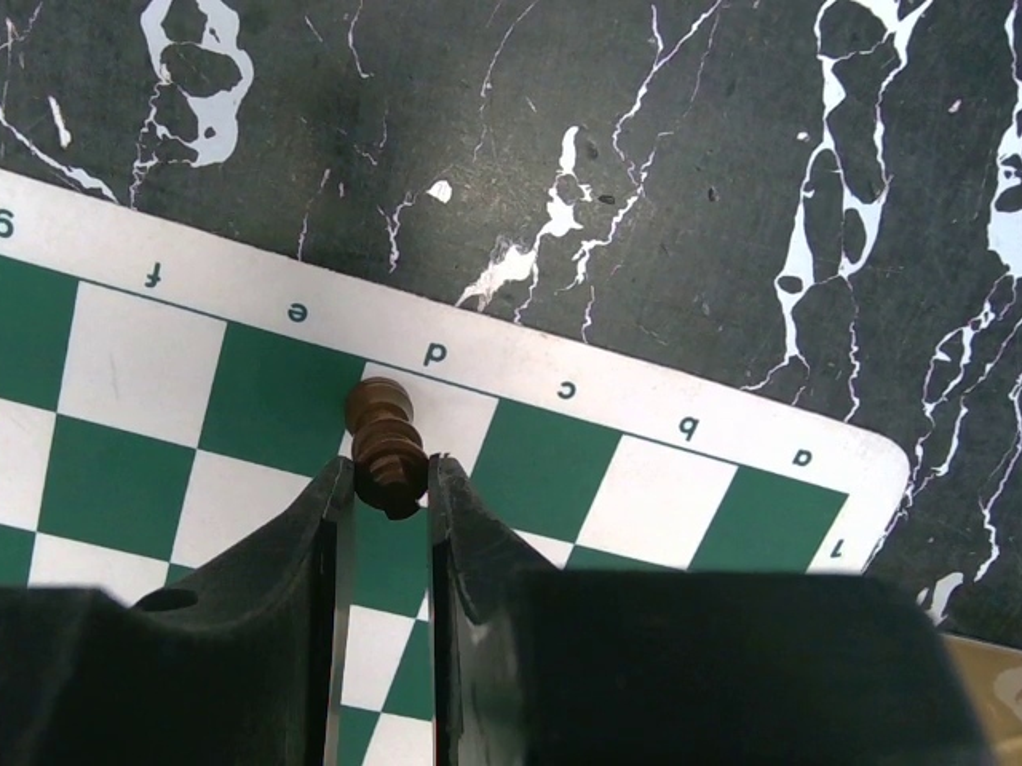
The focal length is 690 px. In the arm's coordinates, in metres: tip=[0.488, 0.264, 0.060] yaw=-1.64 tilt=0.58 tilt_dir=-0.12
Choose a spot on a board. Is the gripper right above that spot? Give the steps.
Board: at (56, 374)
Going straight down, the gripper lands at: (391, 471)
Error right in the picture ≈ -0.085 m
Error up in the picture ≈ 0.013 m
Picture right, in the arm's axes = (cos(yaw), sin(yaw)) = (cos(-1.64), sin(-1.64)) = (-0.069, -0.998)
Picture up, in the arm's axes = (-sin(yaw), cos(yaw)) = (0.998, -0.069)
Move = error right × picture right + error up × picture up = -0.085 × (-0.069, -0.998) + 0.013 × (0.998, -0.069) = (0.019, 0.084) m
New position = tip + move = (0.488, 0.264) + (0.019, 0.084) = (0.507, 0.348) m
Length of the move = √(0.019² + 0.084²) = 0.086 m
Lined up (within 0.02 m)? 0.086 ≥ 0.02, so no
